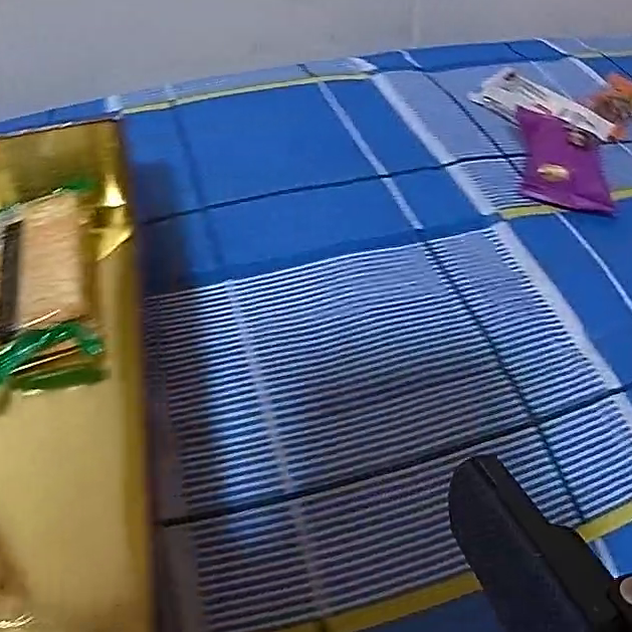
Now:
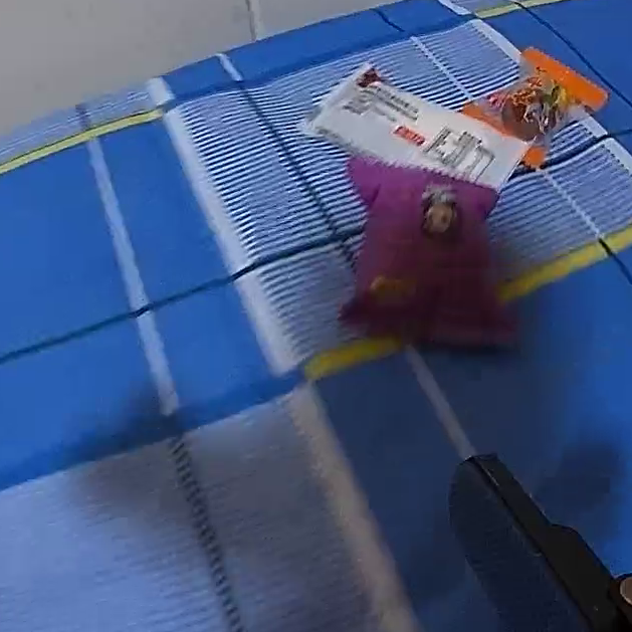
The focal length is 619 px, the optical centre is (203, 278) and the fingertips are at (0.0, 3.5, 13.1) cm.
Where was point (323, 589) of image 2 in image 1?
[535, 325]
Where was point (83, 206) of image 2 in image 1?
[321, 118]
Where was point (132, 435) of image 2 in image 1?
[393, 239]
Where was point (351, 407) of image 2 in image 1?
[532, 235]
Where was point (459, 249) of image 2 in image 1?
[588, 160]
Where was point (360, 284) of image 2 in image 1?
[527, 174]
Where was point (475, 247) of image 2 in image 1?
[595, 163]
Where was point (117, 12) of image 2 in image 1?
[325, 6]
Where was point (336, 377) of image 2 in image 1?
[519, 220]
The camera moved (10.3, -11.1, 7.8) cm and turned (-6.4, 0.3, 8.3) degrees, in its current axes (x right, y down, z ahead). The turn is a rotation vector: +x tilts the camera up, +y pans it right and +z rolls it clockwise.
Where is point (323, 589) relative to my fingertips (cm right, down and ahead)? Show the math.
Same point in image 1: (535, 325)
Lens distortion: too large to triangulate
Depth by eye ≈ 15.1 cm
Right of the camera ≈ 3.2 cm
Down from the camera ≈ 8.4 cm
Offset = (right, down, depth) - fingertips = (3.2, 8.4, 15.1) - (0.0, 3.5, 13.1) = (3.2, 4.9, 2.0) cm
Between the fingers? no
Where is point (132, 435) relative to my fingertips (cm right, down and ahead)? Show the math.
Same point in image 1: (393, 239)
Lens distortion: small
Without the rotation = (393, 239) rotated by (6.4, -0.3, -8.3) degrees = (380, 142)
Shift in y = 142 - 435 = -293 px
Pixels from centre = 142 - 278 = -136 px
Depth = (focal length * move down - pixels from centre * move ahead) / shift = (619 * (-11.1) - (-136) * 7.8) / (-293) = (-6870.9 - (-1060.8)) / (-293) = -5810.1 / (-293) = 19.8 cm
Right of the camera ≈ -2.4 cm
Down from the camera ≈ 5.2 cm
Offset = (right, down, depth) - fingertips = (-2.4, 5.2, 19.8) - (0.0, 3.5, 13.1) = (-2.4, 1.7, 6.7) cm
Between the fingers? no
